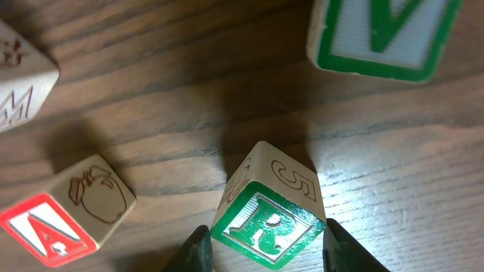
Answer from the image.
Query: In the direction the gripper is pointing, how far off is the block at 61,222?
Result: 0.005 m
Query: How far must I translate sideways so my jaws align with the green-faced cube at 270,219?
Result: 0.003 m to the right
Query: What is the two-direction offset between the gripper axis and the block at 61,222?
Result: 0.073 m to the left, 0.006 m up
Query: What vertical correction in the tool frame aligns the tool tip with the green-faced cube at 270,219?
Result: 0.012 m up
